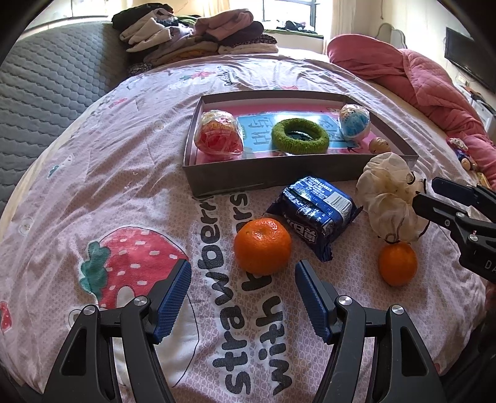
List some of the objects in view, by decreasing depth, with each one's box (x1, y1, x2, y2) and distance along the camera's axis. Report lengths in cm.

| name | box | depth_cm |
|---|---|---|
| blue wrapped candy ball | [339, 104, 371, 141] | 20.3 |
| green fuzzy ring | [272, 118, 329, 155] | 19.7 |
| small brown ball | [369, 137, 391, 154] | 19.1 |
| red wrapped candy ball | [194, 110, 243, 159] | 18.2 |
| shallow rectangular box | [183, 90, 418, 197] | 17.4 |
| cream fabric scrunchie | [356, 153, 428, 243] | 13.2 |
| blue snack package | [266, 176, 363, 262] | 13.0 |

